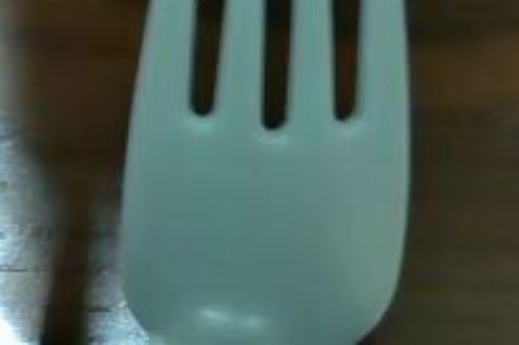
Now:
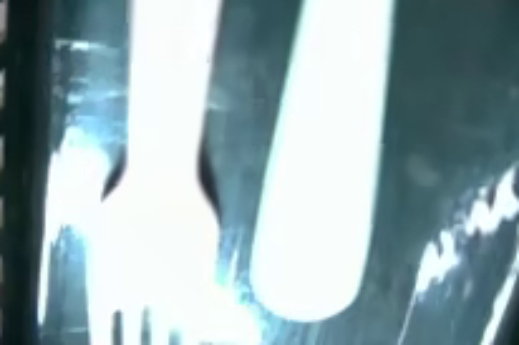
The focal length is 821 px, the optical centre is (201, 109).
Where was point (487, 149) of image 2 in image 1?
out of view
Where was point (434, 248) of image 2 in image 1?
out of view
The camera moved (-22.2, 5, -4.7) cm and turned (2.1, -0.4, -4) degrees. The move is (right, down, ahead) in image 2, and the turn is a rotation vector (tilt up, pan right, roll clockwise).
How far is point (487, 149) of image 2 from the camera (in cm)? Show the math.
In image 1: out of view, so can't triangulate
Depth by eye ≈ 15.0 cm
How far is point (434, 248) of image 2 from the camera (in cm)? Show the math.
In image 1: out of view, so can't triangulate
Depth by eye ≈ 16.0 cm
